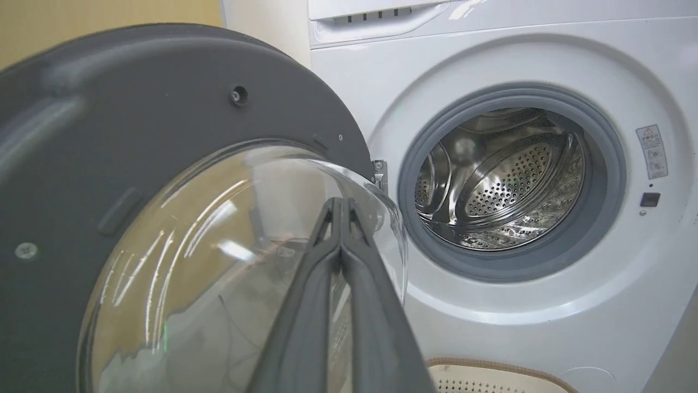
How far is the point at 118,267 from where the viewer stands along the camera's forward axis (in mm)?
169

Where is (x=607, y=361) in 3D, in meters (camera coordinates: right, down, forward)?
(0.491, 0.323, 0.467)

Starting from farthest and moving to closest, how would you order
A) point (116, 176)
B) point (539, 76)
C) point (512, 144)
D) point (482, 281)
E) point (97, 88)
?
point (512, 144) → point (482, 281) → point (539, 76) → point (116, 176) → point (97, 88)

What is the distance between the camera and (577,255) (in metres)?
0.431

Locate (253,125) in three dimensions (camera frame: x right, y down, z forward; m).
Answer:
(-0.077, -0.053, 0.219)

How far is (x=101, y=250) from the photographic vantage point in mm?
164

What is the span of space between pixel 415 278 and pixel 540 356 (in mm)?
283

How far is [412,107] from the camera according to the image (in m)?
0.417

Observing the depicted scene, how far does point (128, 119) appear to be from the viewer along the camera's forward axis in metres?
0.161

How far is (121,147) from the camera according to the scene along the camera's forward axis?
164 millimetres

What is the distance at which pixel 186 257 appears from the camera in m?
0.183

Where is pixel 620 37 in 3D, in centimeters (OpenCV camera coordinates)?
(34.6, -19.2, 31.2)

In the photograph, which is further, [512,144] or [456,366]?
[512,144]

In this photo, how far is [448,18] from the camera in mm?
359

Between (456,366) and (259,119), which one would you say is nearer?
(259,119)

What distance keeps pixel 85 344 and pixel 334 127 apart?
27.1 centimetres

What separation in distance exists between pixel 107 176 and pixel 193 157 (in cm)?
5.2

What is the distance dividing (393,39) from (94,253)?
0.412 meters

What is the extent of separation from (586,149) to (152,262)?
0.551 meters

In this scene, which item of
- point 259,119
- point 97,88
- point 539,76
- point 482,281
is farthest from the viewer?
point 482,281

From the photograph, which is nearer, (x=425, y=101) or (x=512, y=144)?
(x=425, y=101)

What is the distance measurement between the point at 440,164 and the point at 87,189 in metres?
0.790

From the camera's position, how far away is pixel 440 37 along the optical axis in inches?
14.41
